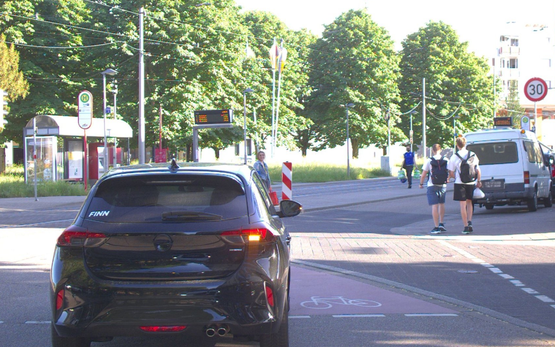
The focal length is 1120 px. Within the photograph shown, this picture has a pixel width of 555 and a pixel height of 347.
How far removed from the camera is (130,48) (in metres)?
57.6

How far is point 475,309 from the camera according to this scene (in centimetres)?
1101

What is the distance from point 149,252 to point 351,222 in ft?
61.5

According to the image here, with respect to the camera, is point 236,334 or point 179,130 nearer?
point 236,334

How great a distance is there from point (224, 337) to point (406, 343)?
195 cm

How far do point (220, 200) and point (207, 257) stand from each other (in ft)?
1.65

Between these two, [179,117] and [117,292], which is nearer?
[117,292]

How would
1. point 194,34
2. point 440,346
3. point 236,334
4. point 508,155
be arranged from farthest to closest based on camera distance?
1. point 194,34
2. point 508,155
3. point 440,346
4. point 236,334

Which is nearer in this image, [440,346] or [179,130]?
[440,346]

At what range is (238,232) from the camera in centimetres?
744

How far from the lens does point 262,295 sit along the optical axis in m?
7.38

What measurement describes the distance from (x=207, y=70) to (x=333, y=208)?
3185 centimetres

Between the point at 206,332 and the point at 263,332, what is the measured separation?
372 mm

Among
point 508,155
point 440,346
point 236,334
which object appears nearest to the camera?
point 236,334

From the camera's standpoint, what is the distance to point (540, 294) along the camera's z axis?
40.3 ft

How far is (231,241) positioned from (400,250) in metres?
10.5

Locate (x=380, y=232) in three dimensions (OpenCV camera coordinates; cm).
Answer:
(202, 114, 2198)

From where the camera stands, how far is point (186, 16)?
189 ft

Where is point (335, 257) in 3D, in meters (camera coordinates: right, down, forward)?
(0.85, 1.21, 16.37)

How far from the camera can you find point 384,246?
60.1 feet

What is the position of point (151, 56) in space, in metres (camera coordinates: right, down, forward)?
(-6.58, -6.02, 58.32)

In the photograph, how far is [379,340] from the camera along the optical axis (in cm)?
914

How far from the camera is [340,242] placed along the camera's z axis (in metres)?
19.1
